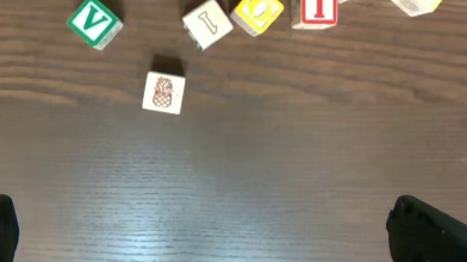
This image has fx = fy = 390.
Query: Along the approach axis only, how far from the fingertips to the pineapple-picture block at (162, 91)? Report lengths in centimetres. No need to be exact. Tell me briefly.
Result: 20 centimeters ahead.
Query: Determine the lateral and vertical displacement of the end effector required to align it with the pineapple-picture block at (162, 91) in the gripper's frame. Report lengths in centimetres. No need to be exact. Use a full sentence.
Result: It's 3 centimeters to the left and 7 centimeters down in the gripper's frame.
